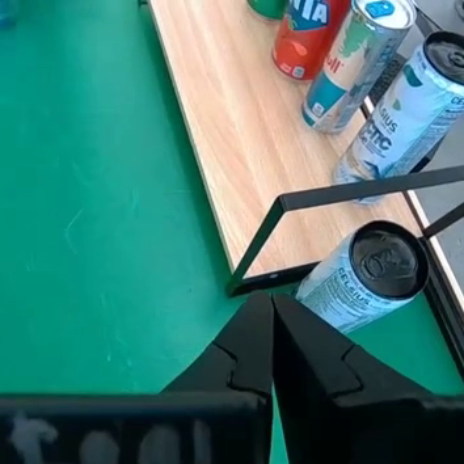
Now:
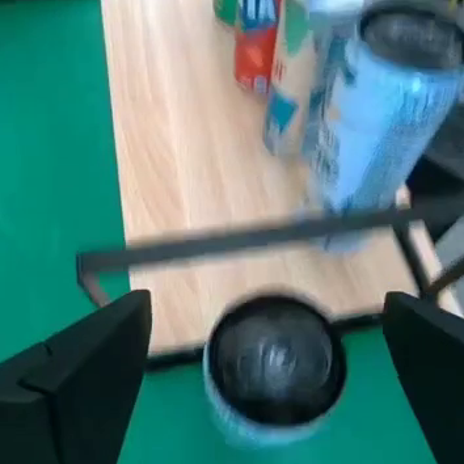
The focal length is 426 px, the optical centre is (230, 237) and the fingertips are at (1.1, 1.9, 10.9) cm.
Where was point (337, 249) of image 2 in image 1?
[367, 202]
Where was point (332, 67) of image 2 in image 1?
[376, 67]
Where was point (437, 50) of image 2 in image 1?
out of view
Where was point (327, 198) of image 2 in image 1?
[374, 163]
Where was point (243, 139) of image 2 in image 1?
[284, 113]
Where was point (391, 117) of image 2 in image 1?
[438, 111]
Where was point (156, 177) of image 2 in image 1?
[224, 142]
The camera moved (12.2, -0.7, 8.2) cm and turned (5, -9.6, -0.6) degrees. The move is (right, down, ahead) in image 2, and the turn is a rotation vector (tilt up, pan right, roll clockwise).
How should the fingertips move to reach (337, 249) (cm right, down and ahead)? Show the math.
In image 1: (367, 202)
Lens distortion: small
Corrected for the turn = (367, 202) rotated by (-5, 9.6, 0.6) degrees = (451, 240)
Shift in x = 451 − 337 = 114 px
Pixels from centre = 451 − 230 = 221 px
Depth = (focal length × move right − pixels from centre × move ahead) ÷ shift = (426 × 12.2 − 221 × 8.2) ÷ 114 = (5197.2 − 1812.2) ÷ 114 = 3385 ÷ 114 = 29.7 cm
Right of the camera = (x − centre x) × depth ÷ focal length = (337 − 230) × 29.7 ÷ 426 = 7.5 cm
Down from the camera = (y − centre y) × depth ÷ focal length = (249 − 237) × 29.7 ÷ 426 = 0.8 cm
Offset = (right, down, depth) − fingertips = (7.5, 0.8, 29.7) − (1.1, 1.9, 10.9) = (6.4, -1.1, 18.8) cm
If I closed now, would that point be between the fingertips? no
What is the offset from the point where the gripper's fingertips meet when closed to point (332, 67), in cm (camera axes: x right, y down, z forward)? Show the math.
In image 1: (376, 67)
Lens distortion: small
Corrected for the turn = (376, 67) rotated by (-5, 9.6, 0.6) degrees = (457, 100)
Shift in x = 457 − 332 = 125 px
Pixels from centre = 457 − 230 = 227 px
Depth = (focal length × move right − pixels from centre × move ahead) ÷ shift = (426 × 12.2 − 227 × 8.2) ÷ 125 = (5197.2 − 1861.4) ÷ 125 = 3335.8 ÷ 125 = 26.7 cm
Right of the camera = (x − centre x) × depth ÷ focal length = (332 − 230) × 26.7 ÷ 426 = 6.4 cm
Down from the camera = (y − centre y) × depth ÷ focal length = (67 − 237) × 26.7 ÷ 426 = -10.7 cm
Offset = (right, down, depth) − fingertips = (6.4, -10.7, 26.7) − (1.1, 1.9, 10.9) = (5.3, -12.6, 15.8) cm
If I closed now, would that point be between the fingertips? no
